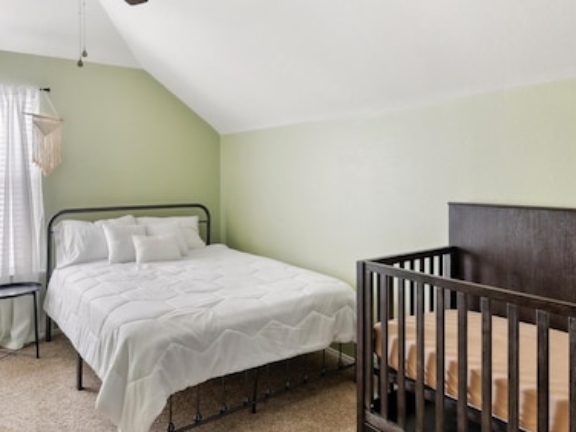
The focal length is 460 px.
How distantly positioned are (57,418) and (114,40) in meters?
3.07

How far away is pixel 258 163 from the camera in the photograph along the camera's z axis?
4.34 metres

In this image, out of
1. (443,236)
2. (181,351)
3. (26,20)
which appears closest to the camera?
(181,351)

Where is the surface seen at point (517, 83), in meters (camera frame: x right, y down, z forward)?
(1.19, -0.69, 2.36)

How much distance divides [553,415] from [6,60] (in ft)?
14.2

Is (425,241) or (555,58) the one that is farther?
(425,241)

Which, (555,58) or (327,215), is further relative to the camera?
(327,215)

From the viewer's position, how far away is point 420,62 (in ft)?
8.29

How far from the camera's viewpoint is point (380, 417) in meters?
2.11

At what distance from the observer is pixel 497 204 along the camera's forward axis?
2.49m

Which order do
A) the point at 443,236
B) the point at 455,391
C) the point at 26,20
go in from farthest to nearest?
1. the point at 26,20
2. the point at 443,236
3. the point at 455,391

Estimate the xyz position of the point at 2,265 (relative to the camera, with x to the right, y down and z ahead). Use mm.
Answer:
(-2317, 396, 3649)

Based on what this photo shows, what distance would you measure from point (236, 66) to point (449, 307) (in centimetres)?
226

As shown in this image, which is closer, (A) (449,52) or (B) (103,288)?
(A) (449,52)

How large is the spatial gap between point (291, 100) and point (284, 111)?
0.23m

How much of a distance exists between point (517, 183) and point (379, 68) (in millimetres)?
1015

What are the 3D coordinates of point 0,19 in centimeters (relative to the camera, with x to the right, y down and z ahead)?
(-225, -155, 342)

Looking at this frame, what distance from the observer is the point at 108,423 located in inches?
103

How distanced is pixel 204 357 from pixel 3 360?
212cm

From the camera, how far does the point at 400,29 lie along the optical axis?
237cm

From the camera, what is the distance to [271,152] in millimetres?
4141

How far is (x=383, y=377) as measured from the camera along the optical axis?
2087 millimetres

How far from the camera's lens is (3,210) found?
364 cm
